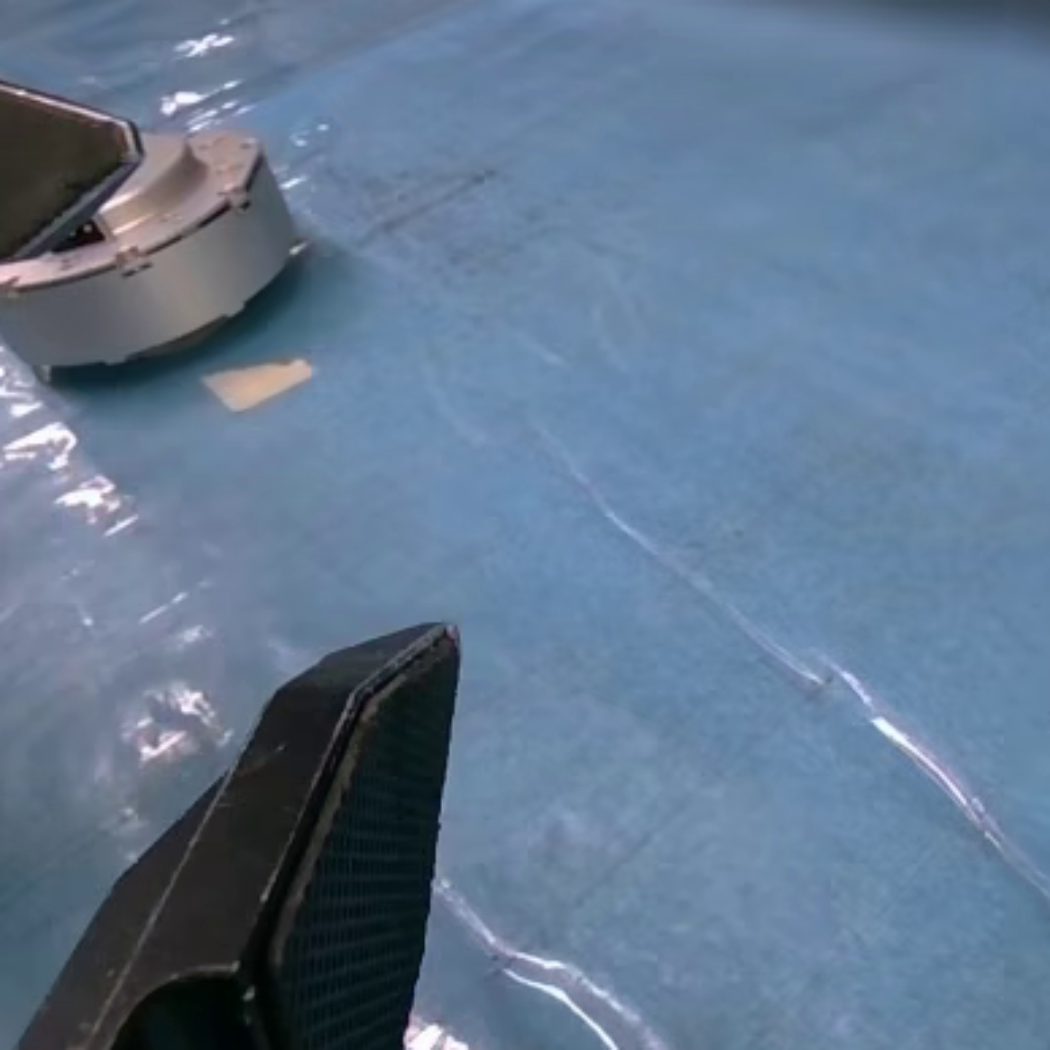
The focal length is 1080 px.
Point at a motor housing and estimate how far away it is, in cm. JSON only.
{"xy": [158, 247], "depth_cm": 29.1}
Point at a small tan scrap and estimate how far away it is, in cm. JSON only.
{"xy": [258, 385], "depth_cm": 29.5}
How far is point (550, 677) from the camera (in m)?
0.196
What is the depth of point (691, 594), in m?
0.206
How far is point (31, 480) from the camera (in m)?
0.281
